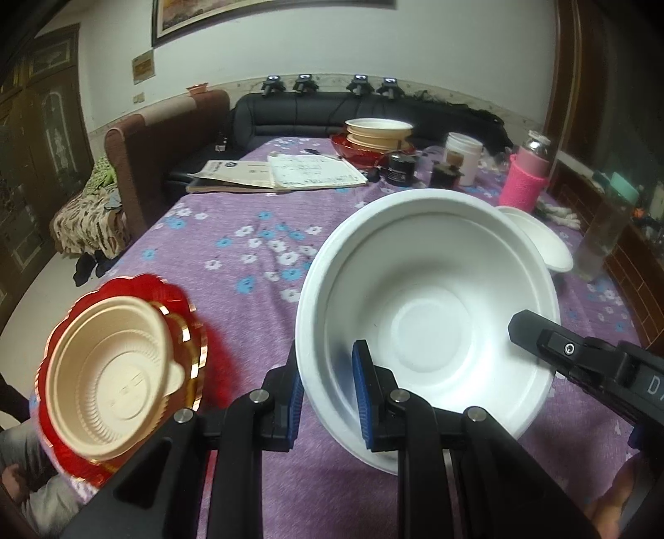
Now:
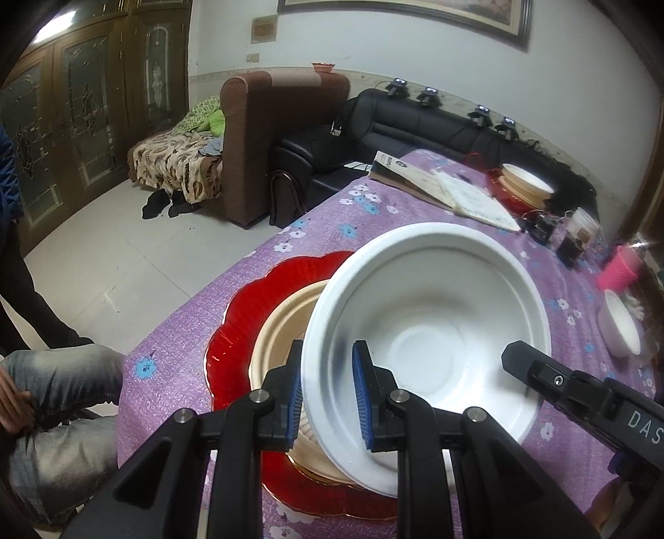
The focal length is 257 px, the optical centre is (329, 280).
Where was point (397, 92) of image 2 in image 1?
[272, 89]
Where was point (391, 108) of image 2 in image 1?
[267, 107]
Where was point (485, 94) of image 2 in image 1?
[362, 62]
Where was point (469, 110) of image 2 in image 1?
[347, 83]
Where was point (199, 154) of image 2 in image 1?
[105, 209]
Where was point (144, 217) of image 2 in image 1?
[77, 284]
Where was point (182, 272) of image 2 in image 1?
hidden
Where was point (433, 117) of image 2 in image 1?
[310, 102]
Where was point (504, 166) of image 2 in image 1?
[348, 123]
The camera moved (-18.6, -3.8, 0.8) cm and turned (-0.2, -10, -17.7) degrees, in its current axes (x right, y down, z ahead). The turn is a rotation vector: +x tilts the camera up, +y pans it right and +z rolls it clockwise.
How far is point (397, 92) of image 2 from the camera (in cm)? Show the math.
In image 1: (272, 89)
Lens distortion: too large to triangulate
Depth ≈ 124.4 cm
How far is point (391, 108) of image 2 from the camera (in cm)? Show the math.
In image 1: (267, 107)
Lens distortion: too large to triangulate
Depth ≈ 123.8 cm
